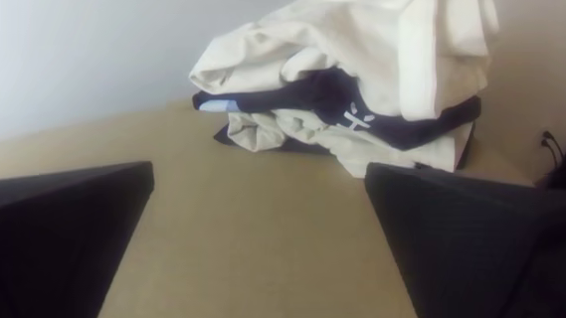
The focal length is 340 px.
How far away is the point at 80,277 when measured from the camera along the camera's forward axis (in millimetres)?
63

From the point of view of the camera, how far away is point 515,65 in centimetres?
81.7

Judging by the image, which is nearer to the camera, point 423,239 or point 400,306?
point 423,239

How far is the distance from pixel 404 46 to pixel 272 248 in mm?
185

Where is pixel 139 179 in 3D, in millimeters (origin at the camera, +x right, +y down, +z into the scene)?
(-41, 7, 94)

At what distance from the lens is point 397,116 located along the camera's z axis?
0.27 m

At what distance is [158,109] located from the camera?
20.90 inches

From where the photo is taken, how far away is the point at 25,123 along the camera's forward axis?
1.982 ft

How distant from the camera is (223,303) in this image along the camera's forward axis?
225 millimetres

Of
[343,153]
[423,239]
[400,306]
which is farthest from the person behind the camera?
[343,153]

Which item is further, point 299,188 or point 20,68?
point 20,68

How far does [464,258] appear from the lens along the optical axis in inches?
2.54

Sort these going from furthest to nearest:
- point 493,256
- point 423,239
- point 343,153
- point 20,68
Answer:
point 20,68 → point 343,153 → point 423,239 → point 493,256

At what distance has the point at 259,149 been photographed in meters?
0.38

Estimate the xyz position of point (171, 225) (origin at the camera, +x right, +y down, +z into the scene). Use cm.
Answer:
(-10.0, 6.4, 30.0)

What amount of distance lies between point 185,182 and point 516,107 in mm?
1027

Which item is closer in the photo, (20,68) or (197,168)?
(197,168)

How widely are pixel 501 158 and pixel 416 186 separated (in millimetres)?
283

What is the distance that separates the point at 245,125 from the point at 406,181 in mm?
302

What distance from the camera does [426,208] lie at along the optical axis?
7.9 centimetres

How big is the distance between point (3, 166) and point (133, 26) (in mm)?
353

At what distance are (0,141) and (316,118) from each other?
0.60 metres

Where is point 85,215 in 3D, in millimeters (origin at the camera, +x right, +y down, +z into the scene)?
(-42, 14, 65)
